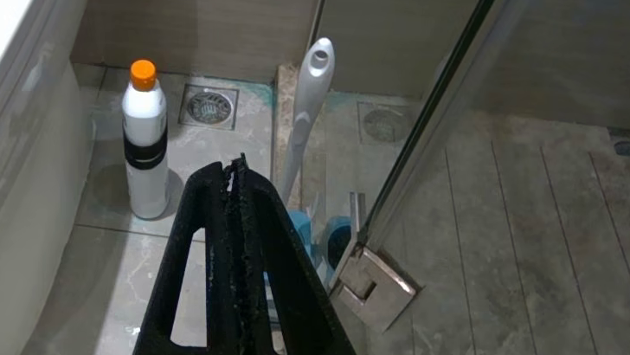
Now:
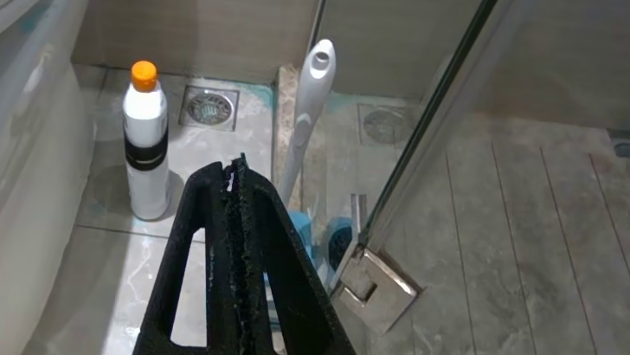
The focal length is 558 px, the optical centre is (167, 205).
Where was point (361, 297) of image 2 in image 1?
[360, 296]
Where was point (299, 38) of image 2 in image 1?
[299, 37]
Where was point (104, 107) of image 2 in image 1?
[103, 106]
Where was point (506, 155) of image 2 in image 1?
[506, 153]
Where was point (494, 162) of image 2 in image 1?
[493, 160]
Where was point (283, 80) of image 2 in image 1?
[282, 79]
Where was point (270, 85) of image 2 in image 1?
[269, 83]
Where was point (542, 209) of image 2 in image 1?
[541, 208]
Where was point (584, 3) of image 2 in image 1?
[583, 0]
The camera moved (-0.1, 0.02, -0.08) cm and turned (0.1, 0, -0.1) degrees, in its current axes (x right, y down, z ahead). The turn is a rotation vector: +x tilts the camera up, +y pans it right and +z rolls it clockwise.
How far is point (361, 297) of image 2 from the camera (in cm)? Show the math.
Same point in image 1: (360, 296)
Lens distortion: small
Corrected for the turn = (360, 296) rotated by (-0.1, 0, 0.1) degrees = (360, 297)
Shift in x = 360 - 361 = -1 px, too small to triangulate
Estimated depth: about 49.5 cm
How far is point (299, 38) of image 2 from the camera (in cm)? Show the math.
Same point in image 1: (299, 37)
Lens distortion: small
Corrected for the turn = (299, 37) rotated by (-0.1, 0, 0.1) degrees = (299, 38)
Shift in x = 299 - 299 = 0 px, too small to triangulate
Estimated depth: about 93.2 cm
